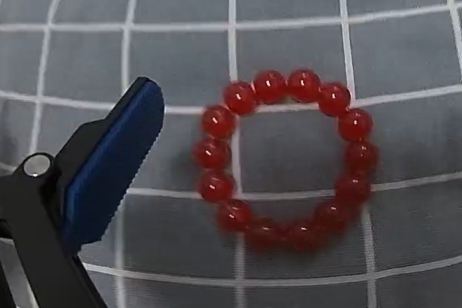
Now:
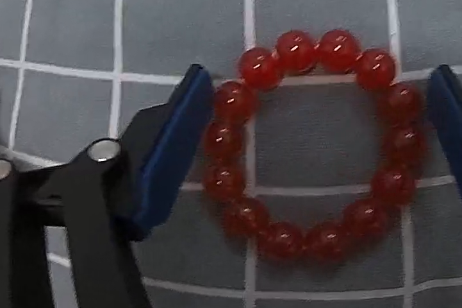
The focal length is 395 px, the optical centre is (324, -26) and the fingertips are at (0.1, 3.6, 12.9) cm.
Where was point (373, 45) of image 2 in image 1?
[331, 80]
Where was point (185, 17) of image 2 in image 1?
[180, 59]
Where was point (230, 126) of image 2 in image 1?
[217, 143]
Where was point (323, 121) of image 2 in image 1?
[294, 139]
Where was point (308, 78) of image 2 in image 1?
[280, 106]
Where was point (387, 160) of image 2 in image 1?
[347, 169]
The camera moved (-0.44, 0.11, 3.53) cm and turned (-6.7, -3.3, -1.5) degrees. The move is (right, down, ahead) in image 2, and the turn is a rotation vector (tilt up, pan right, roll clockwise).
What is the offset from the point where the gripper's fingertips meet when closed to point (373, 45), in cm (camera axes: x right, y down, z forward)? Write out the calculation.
Match in image 1: (331, 80)
Lens distortion: small
Corrected for the turn = (331, 80) rotated by (6.7, 3.3, 1.5) degrees = (351, 32)
Parallax in x = 351 - 373 = -22 px
Pixels from centre = 351 - 324 = 27 px
Depth = (focal length · move right - pixels from centre · move ahead) / parallax = (395 · (-0.44) - 27 · 3.53) / (-22) = (-173.8 - 95.31) / (-22) = -269.11 / (-22) = 12.2 cm
Right of the camera = (x - centre x) · depth / focal length = (373 - 324) · 12.2 / 395 = 1.5 cm
Down from the camera = (y - centre y) · depth / focal length = (45 - (-26)) · 12.2 / 395 = 2.2 cm
From the fingertips = (right, down, depth) - fingertips = (1.5, 2.2, 12.2) - (0.1, 3.6, 12.9) = (1.4, -1.4, -0.7) cm
If I closed now, would that point be between the fingertips? maybe
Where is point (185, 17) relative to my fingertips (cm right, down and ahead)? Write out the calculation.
Match in image 1: (180, 59)
Lens distortion: too large to triangulate
Depth ≈ 13.1 cm
Right of the camera ≈ -4.8 cm
Down from the camera ≈ 1.5 cm
From the fingertips = (right, down, depth) - fingertips = (-4.8, 1.5, 13.1) - (0.1, 3.6, 12.9) = (-4.9, -2.1, 0.2) cm
If I closed now, would that point be between the fingertips? no
